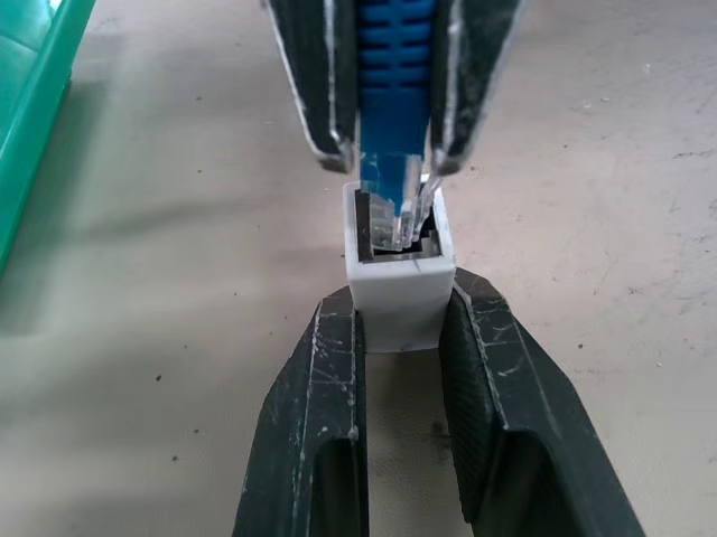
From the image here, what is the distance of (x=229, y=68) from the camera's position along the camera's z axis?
152mm

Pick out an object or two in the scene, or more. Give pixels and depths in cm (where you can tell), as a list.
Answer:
- clear plug (392,214)
- white coupler (400,281): 7.6 cm

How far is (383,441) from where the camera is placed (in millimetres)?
87

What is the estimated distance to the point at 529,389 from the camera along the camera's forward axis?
2.44 inches

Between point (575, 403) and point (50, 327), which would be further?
point (50, 327)

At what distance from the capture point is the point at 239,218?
0.119m

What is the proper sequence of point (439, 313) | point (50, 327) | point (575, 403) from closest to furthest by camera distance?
point (575, 403) < point (439, 313) < point (50, 327)

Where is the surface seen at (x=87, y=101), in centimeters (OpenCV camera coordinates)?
(-9.5, -5.9, 15.3)

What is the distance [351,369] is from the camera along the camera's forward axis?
6.6 cm

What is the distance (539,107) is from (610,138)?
0.85 inches

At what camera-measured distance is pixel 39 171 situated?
0.141m

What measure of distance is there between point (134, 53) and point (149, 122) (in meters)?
0.041

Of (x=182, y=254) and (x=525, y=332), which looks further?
(x=182, y=254)

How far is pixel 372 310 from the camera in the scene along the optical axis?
0.082 m

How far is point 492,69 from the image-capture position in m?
0.052

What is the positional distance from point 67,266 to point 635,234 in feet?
0.483

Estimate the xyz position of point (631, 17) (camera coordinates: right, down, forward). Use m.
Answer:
(0.089, -0.083, 0.144)

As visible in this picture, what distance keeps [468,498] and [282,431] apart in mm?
31
